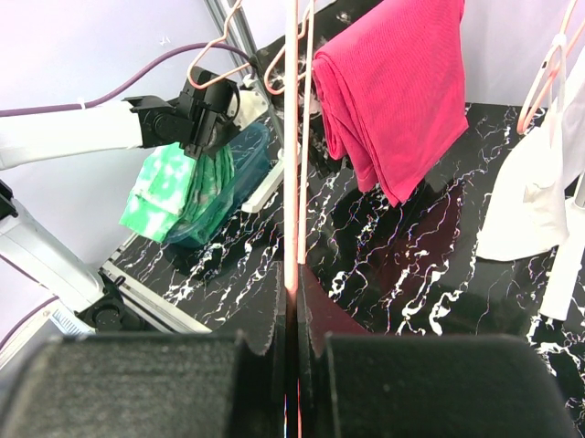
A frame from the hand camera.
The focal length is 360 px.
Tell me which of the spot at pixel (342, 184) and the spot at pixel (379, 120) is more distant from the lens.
spot at pixel (342, 184)
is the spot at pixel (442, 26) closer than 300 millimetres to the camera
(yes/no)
no
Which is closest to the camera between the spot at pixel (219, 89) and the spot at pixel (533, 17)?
spot at pixel (219, 89)
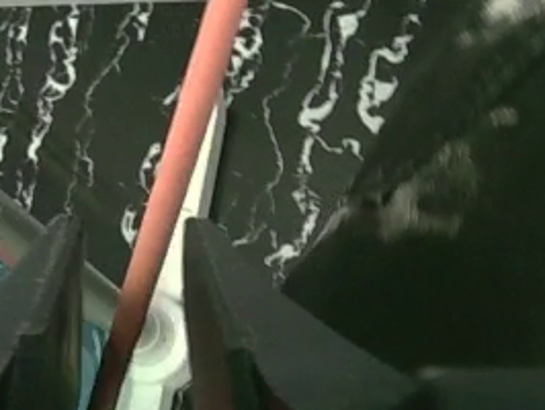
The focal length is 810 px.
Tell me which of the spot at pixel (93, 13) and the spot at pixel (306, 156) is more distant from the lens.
spot at pixel (93, 13)
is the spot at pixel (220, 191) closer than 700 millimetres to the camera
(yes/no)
yes
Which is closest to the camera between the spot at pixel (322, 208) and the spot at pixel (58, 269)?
spot at pixel (58, 269)
